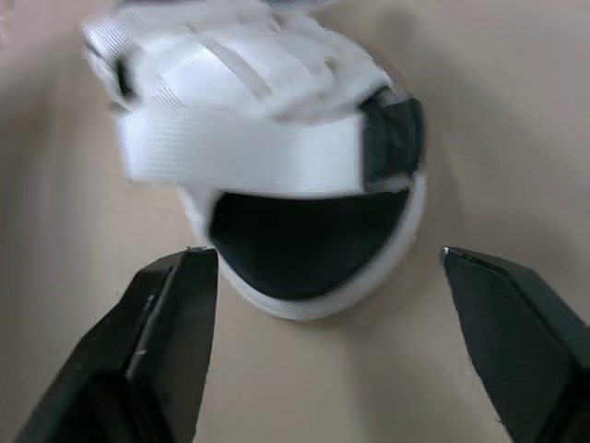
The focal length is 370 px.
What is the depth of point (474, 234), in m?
0.122
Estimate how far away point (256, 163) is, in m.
0.099
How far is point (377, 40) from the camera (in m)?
0.186
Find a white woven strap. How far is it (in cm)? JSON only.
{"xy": [194, 147], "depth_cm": 9.4}
